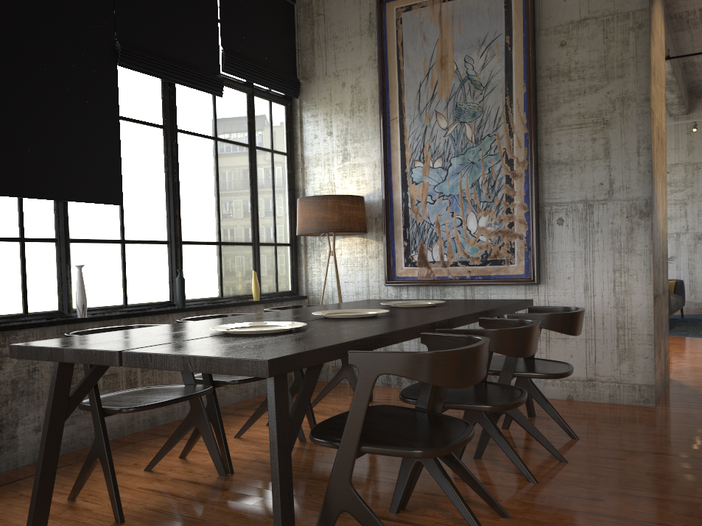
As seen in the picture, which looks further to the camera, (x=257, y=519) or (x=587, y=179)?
(x=587, y=179)

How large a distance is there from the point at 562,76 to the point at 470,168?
1186 mm

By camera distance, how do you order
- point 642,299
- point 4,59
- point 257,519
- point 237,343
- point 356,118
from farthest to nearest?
point 356,118, point 642,299, point 4,59, point 257,519, point 237,343

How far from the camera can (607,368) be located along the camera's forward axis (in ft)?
19.5

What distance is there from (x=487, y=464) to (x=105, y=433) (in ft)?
7.81

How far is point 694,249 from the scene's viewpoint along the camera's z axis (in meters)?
15.5

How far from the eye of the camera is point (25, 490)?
13.2 ft

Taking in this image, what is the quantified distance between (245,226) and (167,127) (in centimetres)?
136

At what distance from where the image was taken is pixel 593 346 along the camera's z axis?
6.02 meters

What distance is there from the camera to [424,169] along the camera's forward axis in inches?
268

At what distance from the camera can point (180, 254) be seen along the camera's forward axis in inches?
237

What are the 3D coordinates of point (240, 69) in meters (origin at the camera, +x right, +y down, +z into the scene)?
(-1.12, -1.96, 6.71)

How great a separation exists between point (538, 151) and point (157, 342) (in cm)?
440

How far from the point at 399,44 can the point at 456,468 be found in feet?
16.0

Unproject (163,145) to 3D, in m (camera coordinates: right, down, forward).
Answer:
(-1.69, -1.06, 5.92)

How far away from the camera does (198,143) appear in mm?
6312

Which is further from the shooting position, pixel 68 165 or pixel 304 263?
pixel 304 263

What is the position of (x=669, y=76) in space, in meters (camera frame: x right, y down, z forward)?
(5.89, -3.46, 12.18)

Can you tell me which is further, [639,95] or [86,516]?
[639,95]

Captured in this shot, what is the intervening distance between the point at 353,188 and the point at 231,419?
2915 mm

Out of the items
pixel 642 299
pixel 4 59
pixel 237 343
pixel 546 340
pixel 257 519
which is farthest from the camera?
pixel 546 340

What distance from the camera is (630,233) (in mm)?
5852

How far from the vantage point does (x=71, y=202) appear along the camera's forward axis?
16.7 ft
